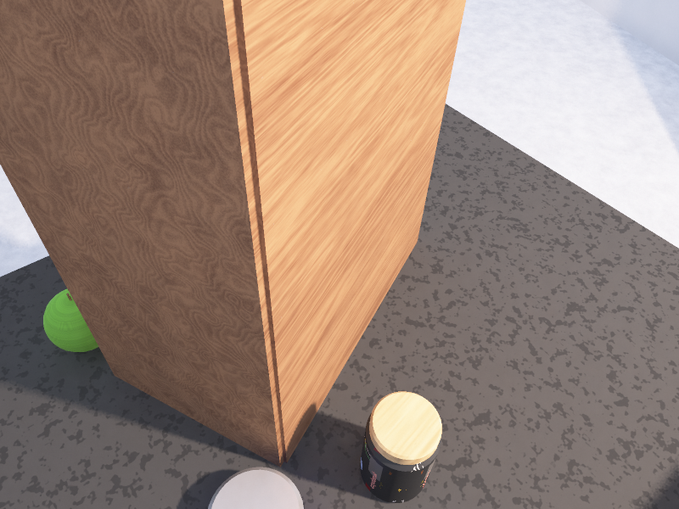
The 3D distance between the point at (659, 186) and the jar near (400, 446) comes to 81.1 inches.
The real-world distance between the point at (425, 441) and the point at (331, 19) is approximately 13.0 inches.
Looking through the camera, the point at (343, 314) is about 20.4 inches away.
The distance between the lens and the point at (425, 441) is 17.5 inches.
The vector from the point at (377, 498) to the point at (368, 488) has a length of 0.6 inches.
